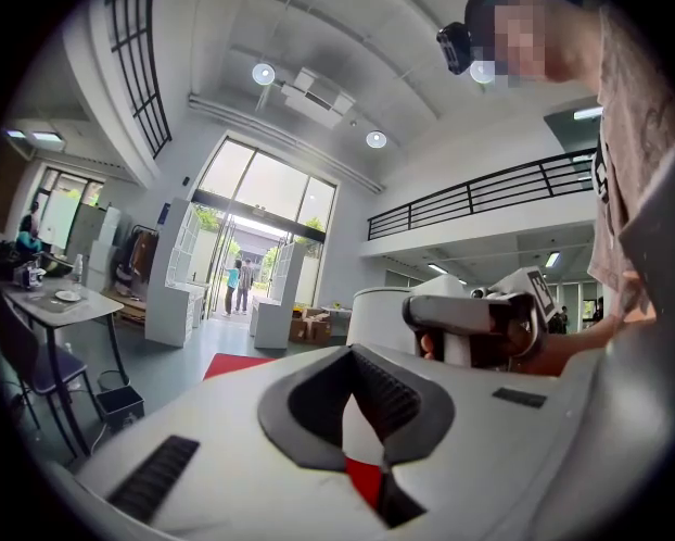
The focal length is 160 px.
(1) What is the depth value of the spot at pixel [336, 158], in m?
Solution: Roughly 4.230 m from the viewpoint.
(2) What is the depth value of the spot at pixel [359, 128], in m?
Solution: Roughly 3.733 m from the viewpoint.
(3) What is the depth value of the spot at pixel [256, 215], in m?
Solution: Roughly 3.611 m from the viewpoint.
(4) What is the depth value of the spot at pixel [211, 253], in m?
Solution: Roughly 3.125 m from the viewpoint.
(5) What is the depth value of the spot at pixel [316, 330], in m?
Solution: Roughly 3.221 m from the viewpoint.
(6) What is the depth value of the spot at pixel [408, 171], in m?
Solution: Roughly 4.050 m from the viewpoint.
